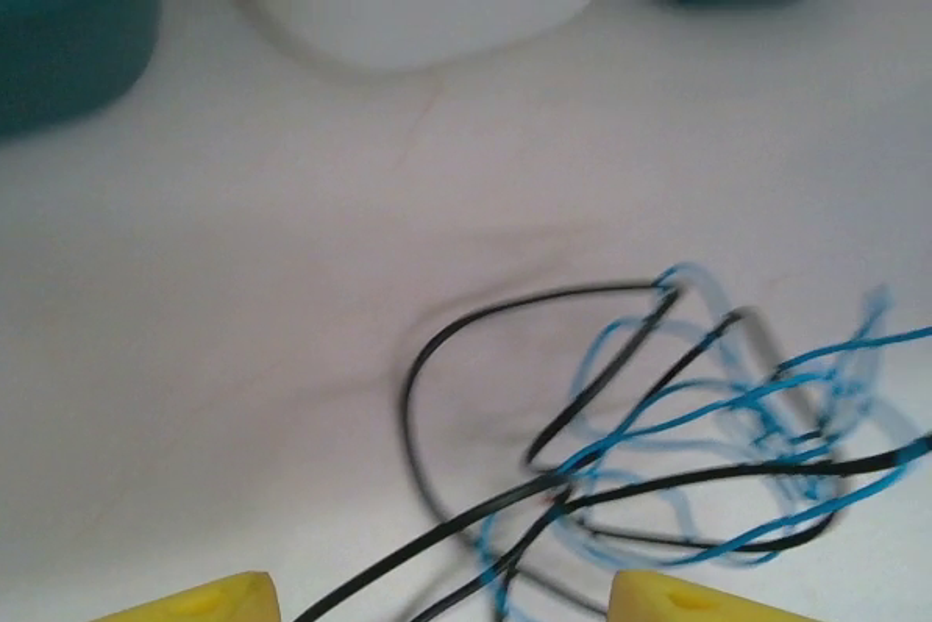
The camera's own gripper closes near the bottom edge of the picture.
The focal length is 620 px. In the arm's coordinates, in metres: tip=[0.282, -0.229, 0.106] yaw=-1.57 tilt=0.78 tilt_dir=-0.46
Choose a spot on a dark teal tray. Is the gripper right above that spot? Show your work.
Dark teal tray: pixel (21, 66)
Where the gripper would land: (318, 565)
Gap right in the picture: about -0.077 m
Gap up in the picture: about 0.107 m
Picture right, in the arm's axes = (cos(yaw), sin(yaw)) = (cos(-1.57), sin(-1.57)) = (0.001, -1.000)
Picture up, in the arm's axes = (-sin(yaw), cos(yaw)) = (1.000, 0.001)
Move = gap right * picture right + gap up * picture up = -0.077 * (0.001, -1.000) + 0.107 * (1.000, 0.001) = (0.107, 0.077) m
Goal = tip + move = (0.282, -0.229) + (0.107, 0.077) = (0.389, -0.152) m
Distance to move = sqrt(0.107^2 + 0.077^2) = 0.132 m
Lined up (within 0.02 m)? 0.132 >= 0.02, so no
